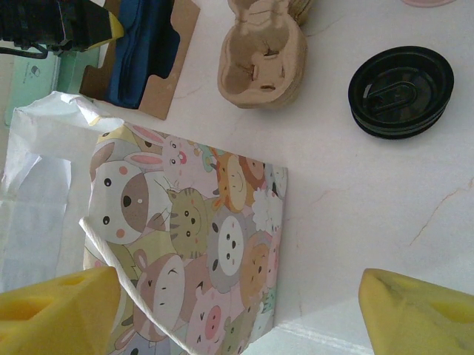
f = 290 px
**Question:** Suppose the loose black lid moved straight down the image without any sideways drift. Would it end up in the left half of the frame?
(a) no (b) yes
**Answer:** (a) no

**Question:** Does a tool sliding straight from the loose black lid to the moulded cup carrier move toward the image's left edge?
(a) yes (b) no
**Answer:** (a) yes

